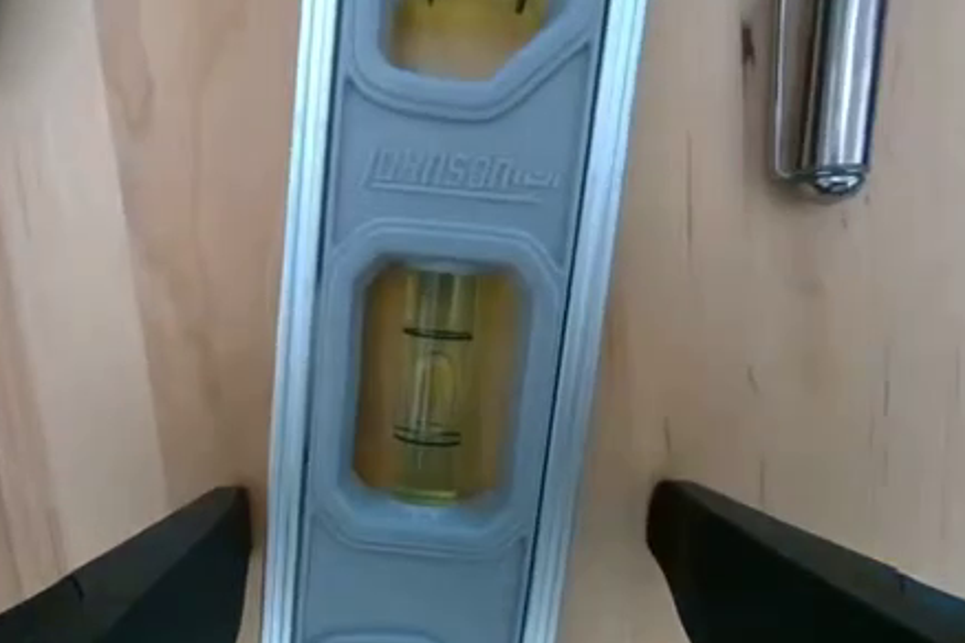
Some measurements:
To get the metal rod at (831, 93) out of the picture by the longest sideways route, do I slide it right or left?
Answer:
left
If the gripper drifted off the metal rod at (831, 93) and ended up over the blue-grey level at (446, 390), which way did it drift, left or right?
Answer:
left
